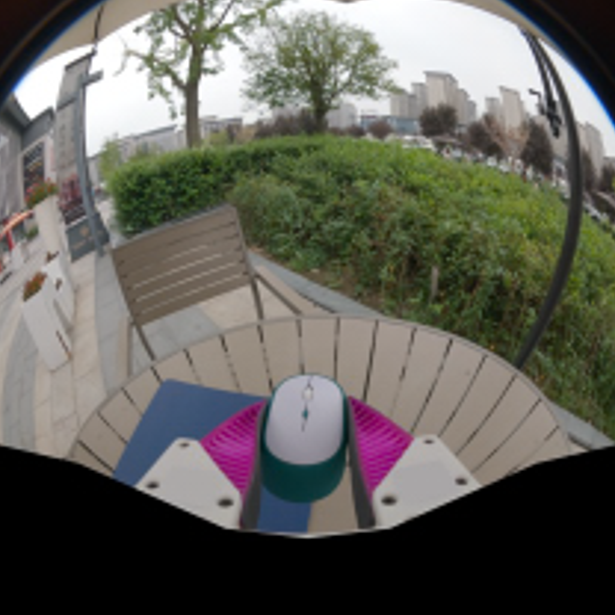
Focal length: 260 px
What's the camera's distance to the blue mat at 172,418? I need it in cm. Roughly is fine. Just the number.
30

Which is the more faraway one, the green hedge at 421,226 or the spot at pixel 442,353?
green hedge at 421,226

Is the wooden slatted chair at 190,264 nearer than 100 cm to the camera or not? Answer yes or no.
yes

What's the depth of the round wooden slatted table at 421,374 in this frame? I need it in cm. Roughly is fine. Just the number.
35

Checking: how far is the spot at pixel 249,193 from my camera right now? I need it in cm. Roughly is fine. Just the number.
232

